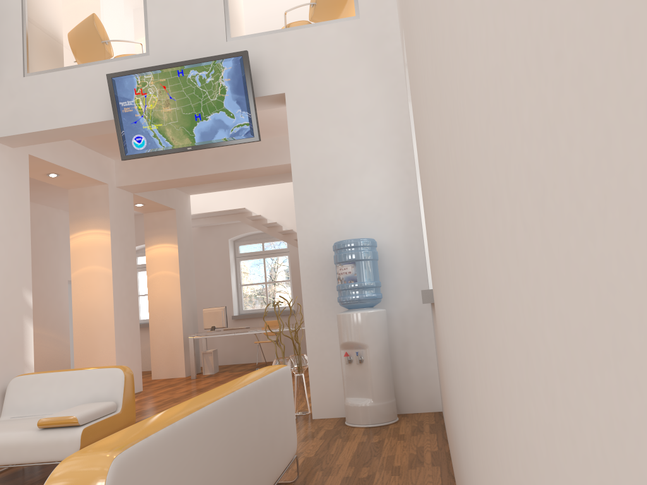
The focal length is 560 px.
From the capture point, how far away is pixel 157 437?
1456 millimetres

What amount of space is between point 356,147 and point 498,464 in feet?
15.0

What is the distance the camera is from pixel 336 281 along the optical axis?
16.4ft

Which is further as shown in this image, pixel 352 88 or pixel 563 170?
pixel 352 88

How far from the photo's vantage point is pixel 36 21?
585 cm

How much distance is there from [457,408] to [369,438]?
98.7 inches

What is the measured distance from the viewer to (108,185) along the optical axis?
8.00 m

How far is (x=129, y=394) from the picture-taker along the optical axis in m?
4.13

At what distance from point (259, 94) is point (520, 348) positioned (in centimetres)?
516

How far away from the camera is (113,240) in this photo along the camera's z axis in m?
7.95

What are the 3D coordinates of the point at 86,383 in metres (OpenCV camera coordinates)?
(-1.73, 1.03, 4.09)

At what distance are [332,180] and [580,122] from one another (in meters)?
4.91

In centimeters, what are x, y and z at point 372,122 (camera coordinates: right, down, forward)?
(45, -109, 509)

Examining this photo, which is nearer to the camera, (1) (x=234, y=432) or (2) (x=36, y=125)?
(1) (x=234, y=432)

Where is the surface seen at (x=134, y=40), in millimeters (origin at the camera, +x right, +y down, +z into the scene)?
(-1900, -2033, 5626)

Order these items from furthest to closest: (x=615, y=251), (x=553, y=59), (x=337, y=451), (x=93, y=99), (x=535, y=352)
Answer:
(x=93, y=99), (x=337, y=451), (x=535, y=352), (x=553, y=59), (x=615, y=251)

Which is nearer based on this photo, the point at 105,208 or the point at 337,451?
the point at 337,451

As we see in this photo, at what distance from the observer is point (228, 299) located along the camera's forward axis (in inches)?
465

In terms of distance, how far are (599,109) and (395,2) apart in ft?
17.9

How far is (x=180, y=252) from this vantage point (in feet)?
33.3

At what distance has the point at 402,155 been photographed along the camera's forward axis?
16.4 feet

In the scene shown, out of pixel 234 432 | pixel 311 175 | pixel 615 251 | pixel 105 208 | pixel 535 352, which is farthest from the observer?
pixel 105 208

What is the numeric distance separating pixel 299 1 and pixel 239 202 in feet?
22.9
